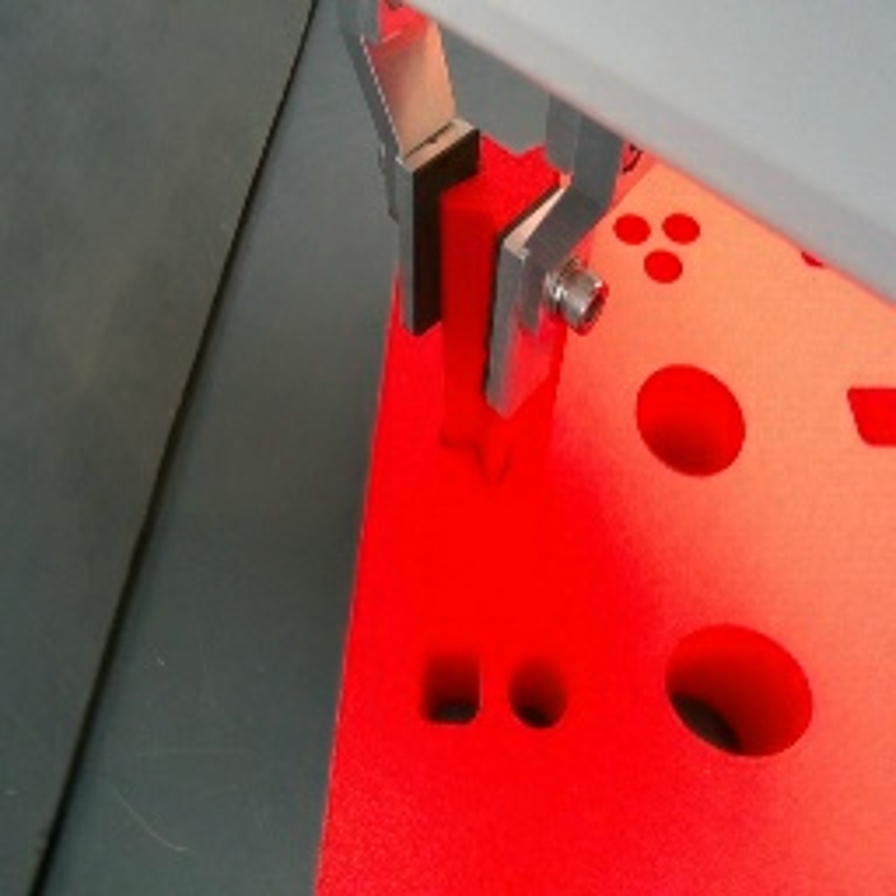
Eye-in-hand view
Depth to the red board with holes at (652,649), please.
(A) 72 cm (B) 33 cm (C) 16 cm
(C)
